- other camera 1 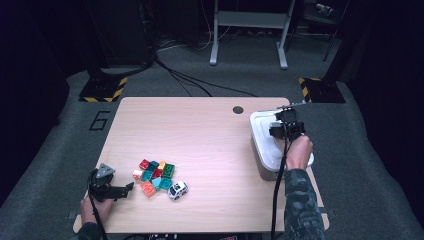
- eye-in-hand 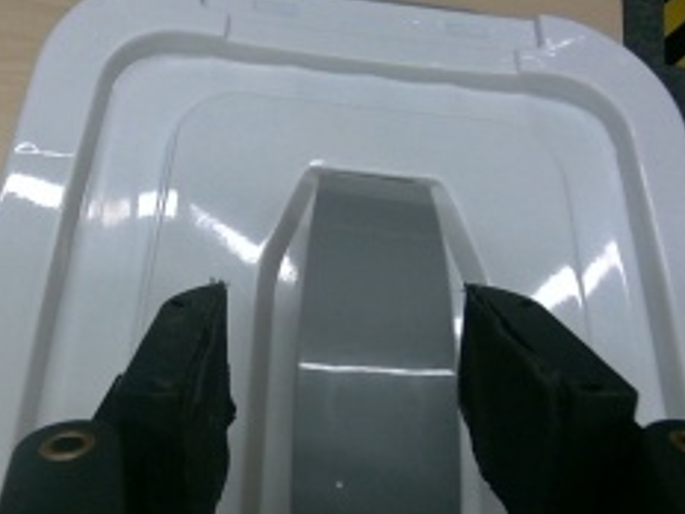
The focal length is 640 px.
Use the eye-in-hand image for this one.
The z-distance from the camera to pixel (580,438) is 0.07 metres.
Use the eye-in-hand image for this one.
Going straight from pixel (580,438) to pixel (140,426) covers 0.05 metres.
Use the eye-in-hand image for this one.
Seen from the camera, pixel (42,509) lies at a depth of 0.06 metres.
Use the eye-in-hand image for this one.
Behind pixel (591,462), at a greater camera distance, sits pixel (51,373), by 0.07 metres.
